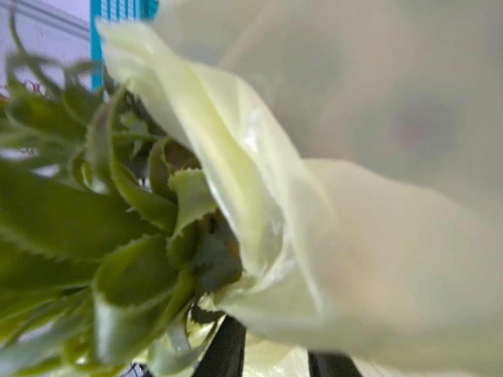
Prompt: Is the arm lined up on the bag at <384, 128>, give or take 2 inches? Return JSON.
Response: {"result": false}

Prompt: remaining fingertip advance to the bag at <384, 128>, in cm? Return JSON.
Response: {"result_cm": 11.3}

